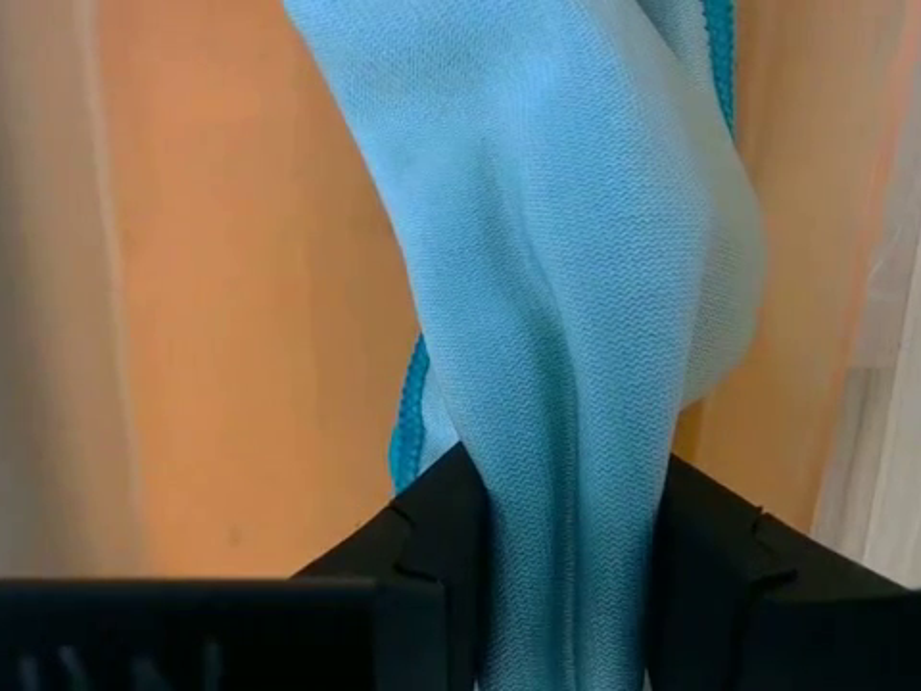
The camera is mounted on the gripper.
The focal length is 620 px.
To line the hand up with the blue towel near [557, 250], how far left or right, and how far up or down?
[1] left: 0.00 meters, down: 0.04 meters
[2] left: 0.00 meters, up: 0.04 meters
2

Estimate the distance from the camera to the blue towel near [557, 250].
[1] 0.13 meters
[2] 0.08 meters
2

